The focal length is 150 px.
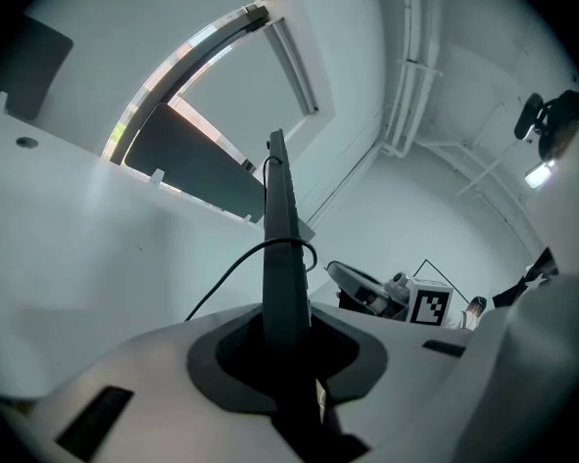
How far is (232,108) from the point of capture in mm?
617

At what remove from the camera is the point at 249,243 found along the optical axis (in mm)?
667

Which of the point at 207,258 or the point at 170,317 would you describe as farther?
the point at 207,258

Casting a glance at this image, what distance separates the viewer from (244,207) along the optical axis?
0.811 m

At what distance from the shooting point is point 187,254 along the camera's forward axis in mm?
300

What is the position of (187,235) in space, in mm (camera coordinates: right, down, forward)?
(-280, 10, 356)

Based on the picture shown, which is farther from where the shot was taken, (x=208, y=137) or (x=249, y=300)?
(x=208, y=137)

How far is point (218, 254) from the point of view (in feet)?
1.336

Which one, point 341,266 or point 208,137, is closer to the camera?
point 341,266

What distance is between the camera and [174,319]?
16.5cm

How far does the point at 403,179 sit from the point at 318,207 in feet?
4.815

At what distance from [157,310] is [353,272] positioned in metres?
0.349

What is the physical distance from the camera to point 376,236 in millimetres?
1970

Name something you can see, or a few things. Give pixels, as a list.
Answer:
- keyboard [280, 245]

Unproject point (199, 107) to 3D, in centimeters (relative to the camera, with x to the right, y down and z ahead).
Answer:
(-41.7, -59.2, 50.4)

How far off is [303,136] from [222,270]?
40.90 inches

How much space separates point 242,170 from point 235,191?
0.110m

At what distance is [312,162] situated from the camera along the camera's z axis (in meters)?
1.117
